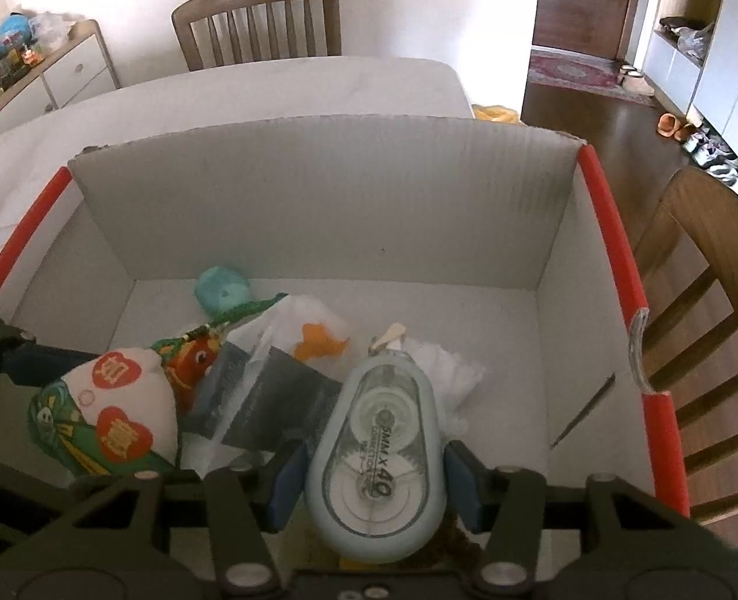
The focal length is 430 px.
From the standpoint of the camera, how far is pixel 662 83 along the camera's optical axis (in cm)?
193.2

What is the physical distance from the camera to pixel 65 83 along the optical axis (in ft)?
2.922

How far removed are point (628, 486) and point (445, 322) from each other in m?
0.169

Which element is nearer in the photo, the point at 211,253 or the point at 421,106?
the point at 211,253

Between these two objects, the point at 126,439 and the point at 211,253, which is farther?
the point at 211,253

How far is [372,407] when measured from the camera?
5.81 inches

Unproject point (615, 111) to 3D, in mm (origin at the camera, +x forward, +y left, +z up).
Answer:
(1908, -1303, 1057)

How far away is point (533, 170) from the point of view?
185 mm

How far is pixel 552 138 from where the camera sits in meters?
0.170

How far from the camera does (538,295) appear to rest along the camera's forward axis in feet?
0.798

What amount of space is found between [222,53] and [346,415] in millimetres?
1241

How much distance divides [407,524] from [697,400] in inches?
14.84

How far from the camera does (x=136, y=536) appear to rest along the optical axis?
58mm

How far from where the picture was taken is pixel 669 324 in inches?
15.35

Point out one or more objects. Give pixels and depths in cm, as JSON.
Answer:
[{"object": "pale blue correction tape dispenser", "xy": [373, 447], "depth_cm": 13.6}, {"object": "pouch", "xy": [108, 412], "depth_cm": 13.5}]

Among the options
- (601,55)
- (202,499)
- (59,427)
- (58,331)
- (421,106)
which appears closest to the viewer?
(202,499)

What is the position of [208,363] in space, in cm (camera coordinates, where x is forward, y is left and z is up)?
(19.1, 7.5, -2.8)

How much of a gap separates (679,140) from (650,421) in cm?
242.3
